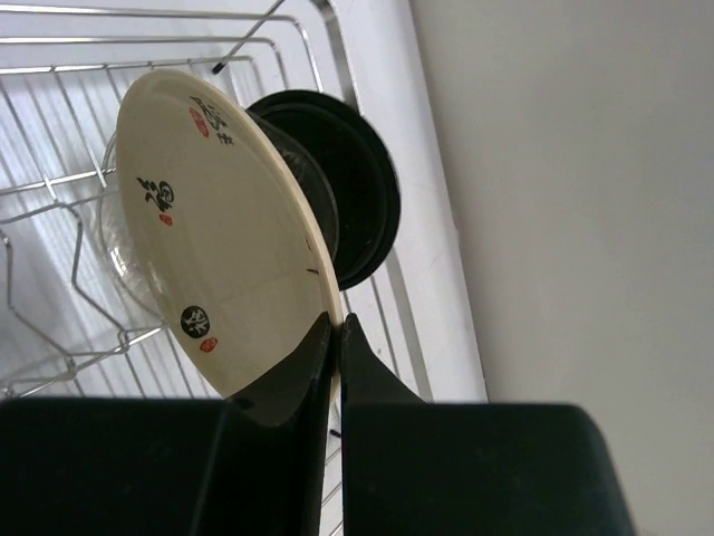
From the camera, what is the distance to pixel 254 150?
0.472ft

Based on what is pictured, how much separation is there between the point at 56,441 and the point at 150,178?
7.29 inches

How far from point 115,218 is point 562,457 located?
32.9 centimetres

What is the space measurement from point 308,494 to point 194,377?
0.312 meters

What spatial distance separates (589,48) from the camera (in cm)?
46.1

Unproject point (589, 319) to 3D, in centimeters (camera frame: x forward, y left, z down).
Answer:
(57.7, -30.9, 6.0)

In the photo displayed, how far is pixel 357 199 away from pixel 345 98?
0.082 meters

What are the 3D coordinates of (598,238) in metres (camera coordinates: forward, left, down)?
(0.530, -0.295, -0.044)

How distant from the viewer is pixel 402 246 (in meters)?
0.547

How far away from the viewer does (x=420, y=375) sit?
569 mm

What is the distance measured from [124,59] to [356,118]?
175mm

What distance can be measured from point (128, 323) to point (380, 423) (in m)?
0.322

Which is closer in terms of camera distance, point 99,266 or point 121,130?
point 121,130

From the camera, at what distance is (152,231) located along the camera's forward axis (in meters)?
0.211

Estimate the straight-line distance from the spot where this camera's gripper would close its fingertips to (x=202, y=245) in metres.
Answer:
0.084

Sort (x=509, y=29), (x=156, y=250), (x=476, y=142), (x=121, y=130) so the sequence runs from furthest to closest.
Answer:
(x=476, y=142), (x=509, y=29), (x=156, y=250), (x=121, y=130)

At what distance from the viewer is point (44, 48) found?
275mm

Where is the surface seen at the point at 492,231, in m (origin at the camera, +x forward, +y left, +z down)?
(0.620, -0.192, -0.061)

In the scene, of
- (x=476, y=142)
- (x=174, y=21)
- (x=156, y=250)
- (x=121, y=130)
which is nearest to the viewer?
(x=121, y=130)

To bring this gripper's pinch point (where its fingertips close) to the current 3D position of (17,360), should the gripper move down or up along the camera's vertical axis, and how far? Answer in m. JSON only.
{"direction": "down", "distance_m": 0.035}

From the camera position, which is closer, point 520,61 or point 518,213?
point 520,61

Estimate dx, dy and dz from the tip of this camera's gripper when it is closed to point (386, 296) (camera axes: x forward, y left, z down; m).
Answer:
(0.375, -0.041, 0.009)

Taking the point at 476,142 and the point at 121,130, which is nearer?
the point at 121,130

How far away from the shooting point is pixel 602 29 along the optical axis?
0.448 metres

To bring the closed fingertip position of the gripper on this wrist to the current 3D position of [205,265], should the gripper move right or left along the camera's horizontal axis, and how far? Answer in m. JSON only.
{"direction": "left", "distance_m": 0.063}

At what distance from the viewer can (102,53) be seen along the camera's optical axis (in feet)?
0.980

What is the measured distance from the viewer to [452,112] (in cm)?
58.9
